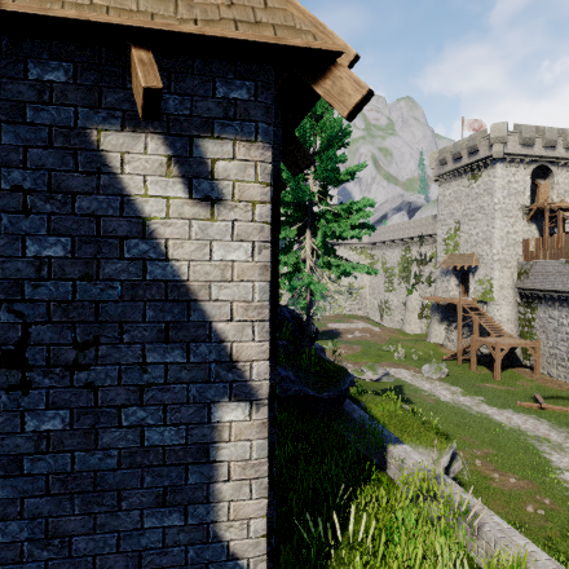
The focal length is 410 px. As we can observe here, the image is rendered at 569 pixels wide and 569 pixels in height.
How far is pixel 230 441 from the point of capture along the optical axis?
12.7 feet

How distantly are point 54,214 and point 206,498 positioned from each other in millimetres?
2898

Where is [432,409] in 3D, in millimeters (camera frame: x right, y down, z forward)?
(9873, 8373, 28642)

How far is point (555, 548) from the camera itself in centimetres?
1450

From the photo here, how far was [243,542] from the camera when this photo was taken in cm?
394

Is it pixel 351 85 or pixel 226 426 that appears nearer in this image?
pixel 351 85

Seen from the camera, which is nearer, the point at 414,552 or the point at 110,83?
the point at 110,83

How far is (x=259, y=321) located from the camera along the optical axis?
3.91 m

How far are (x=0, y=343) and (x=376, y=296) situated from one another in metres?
71.4

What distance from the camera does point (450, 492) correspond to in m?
7.78

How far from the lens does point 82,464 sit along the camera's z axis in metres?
3.56

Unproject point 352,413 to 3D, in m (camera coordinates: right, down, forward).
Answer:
(1.91, 3.67, 12.06)

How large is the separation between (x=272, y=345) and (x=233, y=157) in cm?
202

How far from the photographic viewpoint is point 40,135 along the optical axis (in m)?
3.39

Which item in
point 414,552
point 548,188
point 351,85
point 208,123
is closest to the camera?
point 351,85

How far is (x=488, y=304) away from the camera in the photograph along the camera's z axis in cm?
4255

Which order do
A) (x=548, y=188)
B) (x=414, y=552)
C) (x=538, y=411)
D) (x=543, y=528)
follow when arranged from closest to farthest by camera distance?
(x=414, y=552) → (x=543, y=528) → (x=538, y=411) → (x=548, y=188)

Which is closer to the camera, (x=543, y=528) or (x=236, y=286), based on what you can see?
(x=236, y=286)

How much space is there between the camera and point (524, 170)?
41.9 m

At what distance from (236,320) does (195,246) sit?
2.55ft

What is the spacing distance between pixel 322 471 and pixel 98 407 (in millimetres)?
6263

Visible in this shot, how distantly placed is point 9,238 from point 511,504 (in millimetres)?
19947

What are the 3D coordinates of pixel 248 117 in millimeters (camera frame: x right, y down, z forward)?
(-341, -1563, 3812)
